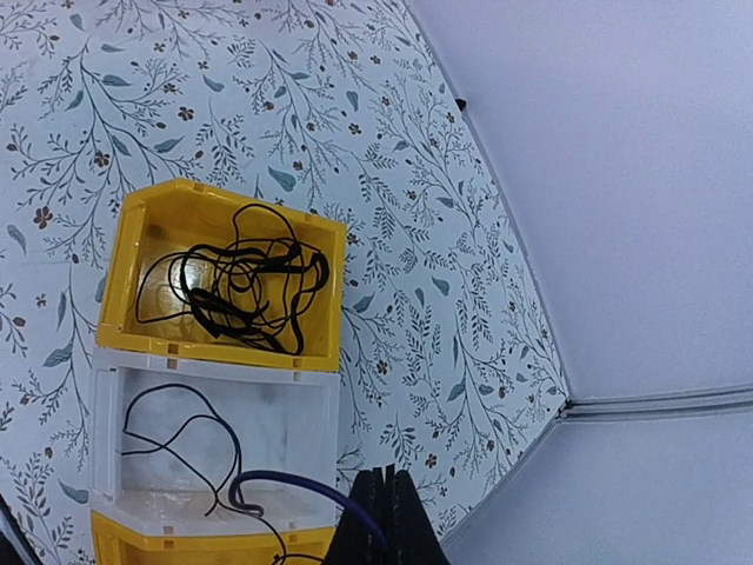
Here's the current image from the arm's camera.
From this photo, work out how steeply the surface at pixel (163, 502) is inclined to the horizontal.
89°
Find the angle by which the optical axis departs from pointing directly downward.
37°
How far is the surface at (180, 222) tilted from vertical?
5°
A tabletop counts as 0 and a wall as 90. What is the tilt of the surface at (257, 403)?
1°
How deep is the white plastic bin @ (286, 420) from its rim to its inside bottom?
3.0 inches
